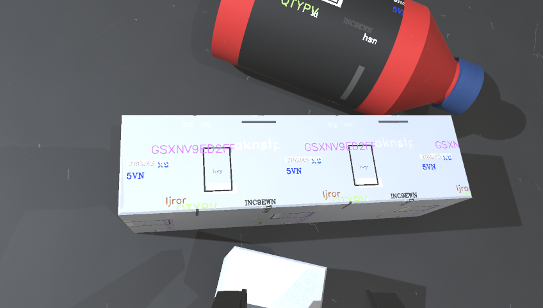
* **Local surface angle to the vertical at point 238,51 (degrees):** 6
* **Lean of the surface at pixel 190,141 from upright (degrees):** 90
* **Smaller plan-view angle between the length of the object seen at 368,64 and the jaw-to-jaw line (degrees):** 17
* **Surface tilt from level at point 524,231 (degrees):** 0
